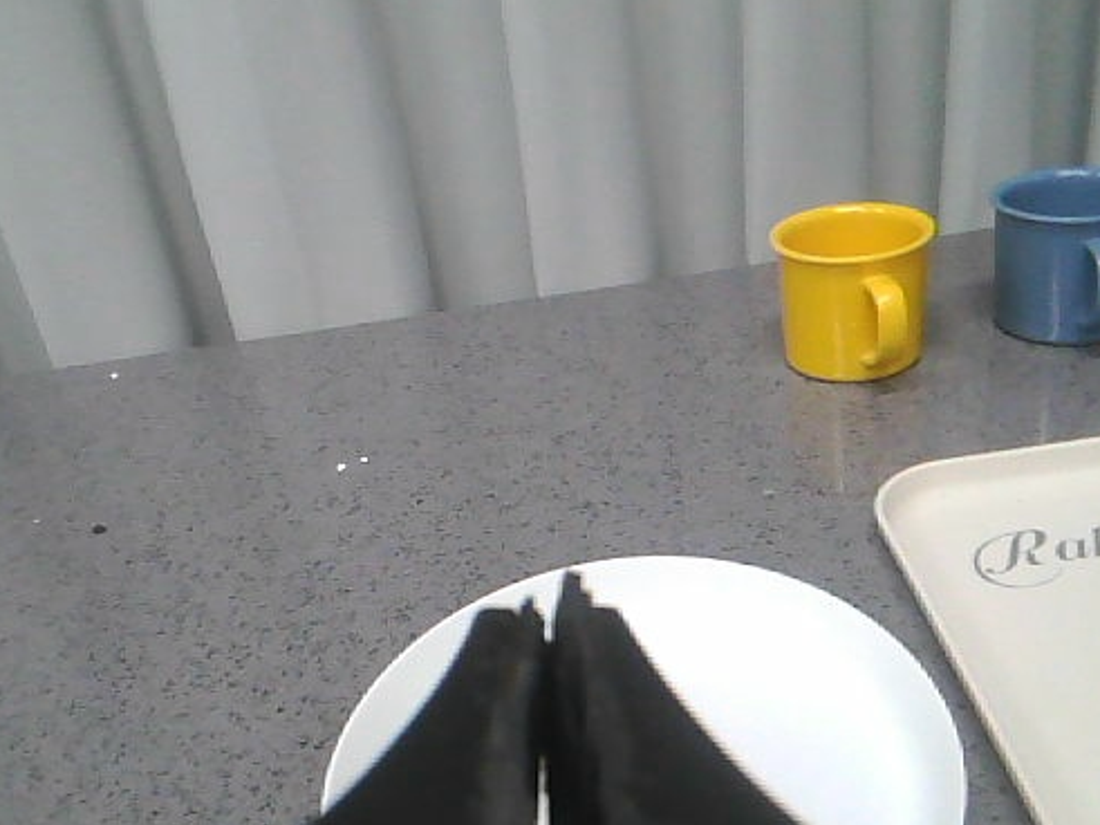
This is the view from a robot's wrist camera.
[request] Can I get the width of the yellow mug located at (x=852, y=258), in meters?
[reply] 0.067m
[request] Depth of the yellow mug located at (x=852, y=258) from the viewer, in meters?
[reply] 0.515m, roughly.
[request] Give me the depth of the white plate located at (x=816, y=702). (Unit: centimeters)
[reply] I'd estimate 36.0cm.
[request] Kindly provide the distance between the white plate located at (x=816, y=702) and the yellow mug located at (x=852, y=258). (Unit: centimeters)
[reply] I'd say 23.5cm.
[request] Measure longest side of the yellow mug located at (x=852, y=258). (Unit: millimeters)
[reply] Approximately 94mm.
